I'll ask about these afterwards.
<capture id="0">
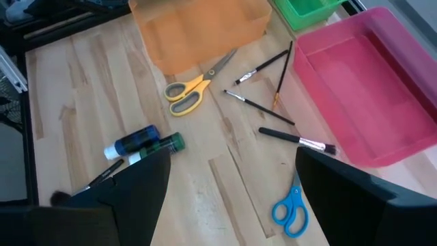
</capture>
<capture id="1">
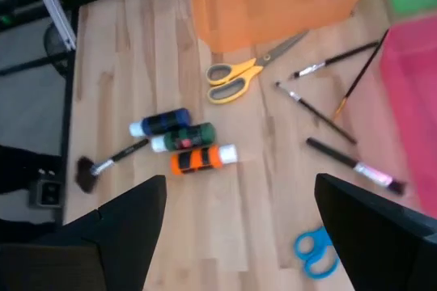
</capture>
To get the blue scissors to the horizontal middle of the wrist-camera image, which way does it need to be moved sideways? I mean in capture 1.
Left.
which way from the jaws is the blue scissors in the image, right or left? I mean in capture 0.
Right.
